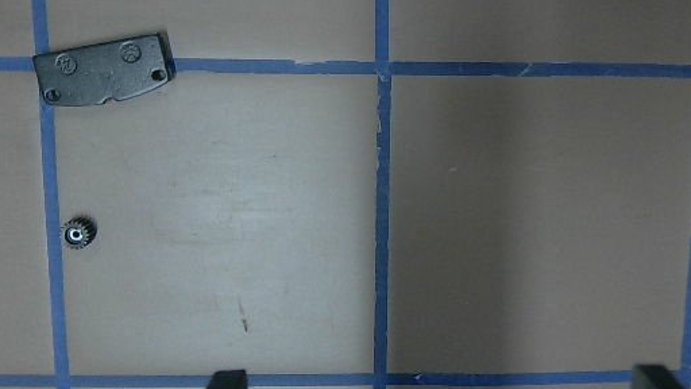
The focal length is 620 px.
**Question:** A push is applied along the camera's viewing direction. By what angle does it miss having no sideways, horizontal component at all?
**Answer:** Approx. 13 deg.

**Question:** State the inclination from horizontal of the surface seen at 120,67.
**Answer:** Approx. 2 deg.

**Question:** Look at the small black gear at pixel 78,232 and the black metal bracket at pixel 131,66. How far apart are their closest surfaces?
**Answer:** Approx. 8.2 centimeters.

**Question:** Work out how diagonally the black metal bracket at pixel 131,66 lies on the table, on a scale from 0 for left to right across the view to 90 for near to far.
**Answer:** Approx. 12 deg.

